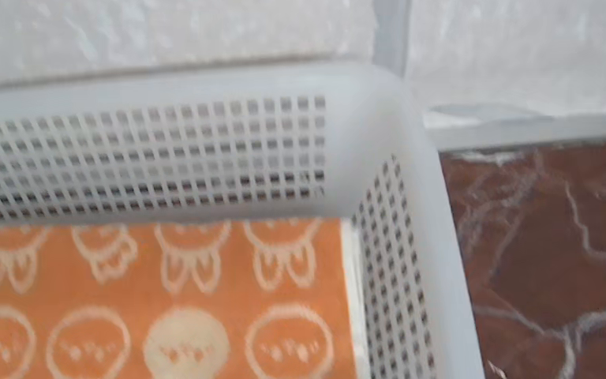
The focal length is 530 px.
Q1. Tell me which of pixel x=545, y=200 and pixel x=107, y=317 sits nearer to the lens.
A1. pixel x=107, y=317

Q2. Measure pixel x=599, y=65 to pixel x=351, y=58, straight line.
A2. 18.8 centimeters

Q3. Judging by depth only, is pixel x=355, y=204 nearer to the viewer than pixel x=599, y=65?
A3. yes

